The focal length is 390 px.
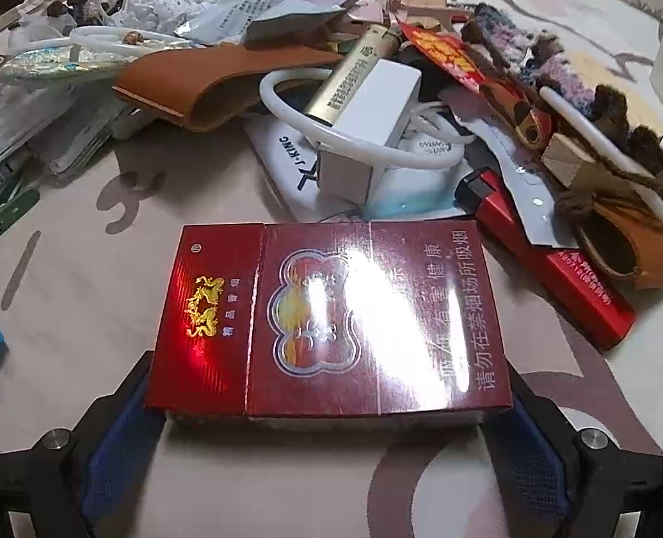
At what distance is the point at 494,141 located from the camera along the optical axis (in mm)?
134

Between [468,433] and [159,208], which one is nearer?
[468,433]

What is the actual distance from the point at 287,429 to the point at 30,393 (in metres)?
0.085

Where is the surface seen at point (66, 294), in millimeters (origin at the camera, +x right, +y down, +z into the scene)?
(-94, 10, 118)

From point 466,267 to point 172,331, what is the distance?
78 millimetres

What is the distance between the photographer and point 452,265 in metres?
0.102

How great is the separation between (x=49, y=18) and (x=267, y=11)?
0.735 feet

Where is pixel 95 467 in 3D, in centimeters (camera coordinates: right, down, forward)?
(-4.8, 4.1, 6.3)

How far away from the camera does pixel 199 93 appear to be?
0.119 meters

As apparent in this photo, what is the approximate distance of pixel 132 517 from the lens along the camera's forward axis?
7.9 cm

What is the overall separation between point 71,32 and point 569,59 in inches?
10.79

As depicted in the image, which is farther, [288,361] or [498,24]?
[498,24]

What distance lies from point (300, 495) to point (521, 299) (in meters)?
0.087

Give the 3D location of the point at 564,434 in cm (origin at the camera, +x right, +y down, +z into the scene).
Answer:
(5.2, 3.8, 7.2)

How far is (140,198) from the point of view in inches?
5.69

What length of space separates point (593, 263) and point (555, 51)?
132 millimetres

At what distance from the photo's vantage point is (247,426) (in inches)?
3.67

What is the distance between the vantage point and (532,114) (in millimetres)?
120

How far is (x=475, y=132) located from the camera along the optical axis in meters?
0.140

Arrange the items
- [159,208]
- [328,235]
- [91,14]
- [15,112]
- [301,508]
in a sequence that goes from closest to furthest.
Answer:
[301,508] → [328,235] → [159,208] → [15,112] → [91,14]

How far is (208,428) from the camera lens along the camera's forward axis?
0.095 m

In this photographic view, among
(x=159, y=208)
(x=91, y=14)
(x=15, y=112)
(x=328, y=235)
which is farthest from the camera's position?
(x=91, y=14)
